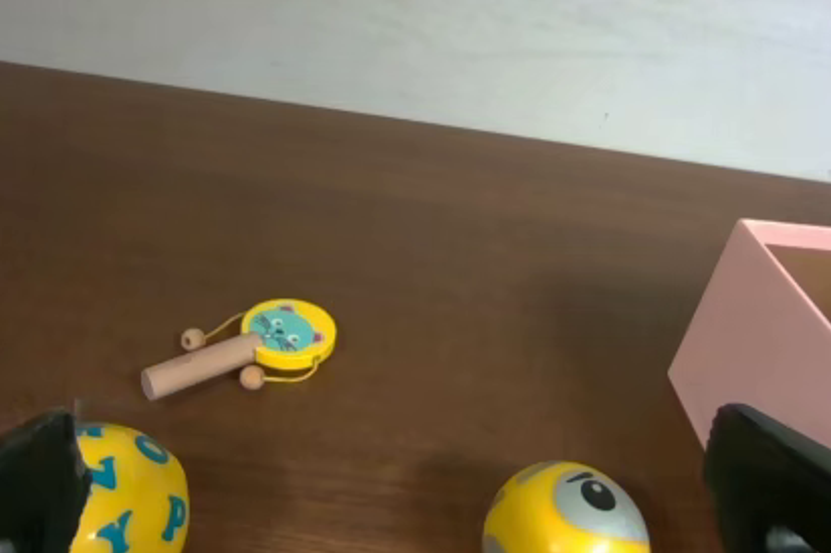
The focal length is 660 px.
Prompt: For the yellow one-eyed egg @ 563,523, what's the left/right correction for the gripper? Give it in meters.
Response: 0.054 metres to the right.

Prompt: Measured only along the gripper's pointing direction, how far away from the fingertips is the wooden handle @ 194,368? Give it in meters.
Response: Around 0.173 metres.

Prompt: How far do I need to slide sideways to line up with the wooden handle @ 194,368? Give it in meters.
Response: 0.097 metres to the left.

Prompt: Along the gripper's forward direction, how far do the fingertips have left to the yellow one-eyed egg @ 563,523? Give it in meters.
Response: Around 0.078 metres.

